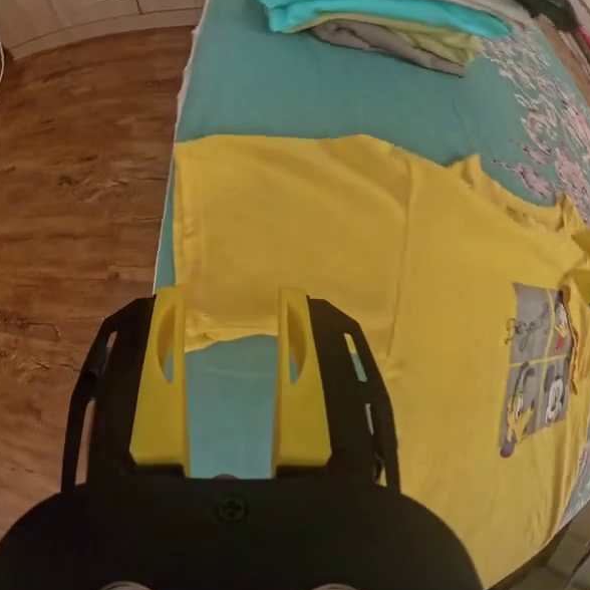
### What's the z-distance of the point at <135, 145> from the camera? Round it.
~84 cm

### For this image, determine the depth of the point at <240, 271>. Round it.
~24 cm

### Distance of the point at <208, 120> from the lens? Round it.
~26 cm

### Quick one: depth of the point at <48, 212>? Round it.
~75 cm

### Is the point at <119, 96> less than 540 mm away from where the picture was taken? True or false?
False

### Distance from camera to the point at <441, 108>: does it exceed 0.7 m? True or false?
False

